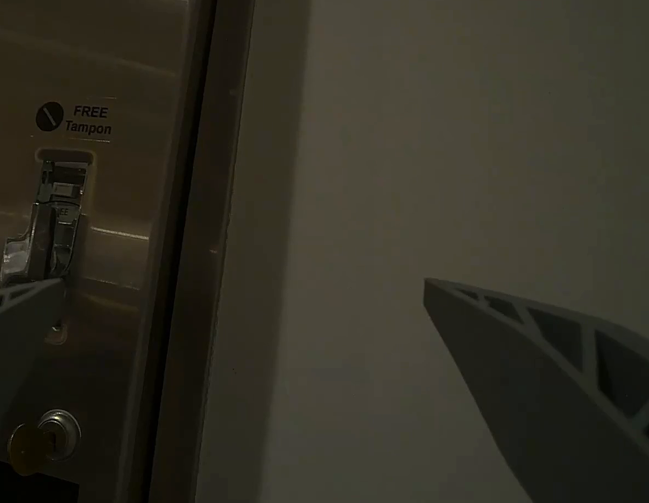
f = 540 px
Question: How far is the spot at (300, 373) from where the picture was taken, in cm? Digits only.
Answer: 29.2

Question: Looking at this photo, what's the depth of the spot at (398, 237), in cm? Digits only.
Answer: 29.8

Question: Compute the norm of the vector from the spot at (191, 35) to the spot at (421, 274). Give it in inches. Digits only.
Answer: 6.9

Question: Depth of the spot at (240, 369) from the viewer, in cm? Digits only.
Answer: 29.3

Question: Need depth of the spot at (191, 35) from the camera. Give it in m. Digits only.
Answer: 0.254

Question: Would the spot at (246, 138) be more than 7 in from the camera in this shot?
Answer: yes

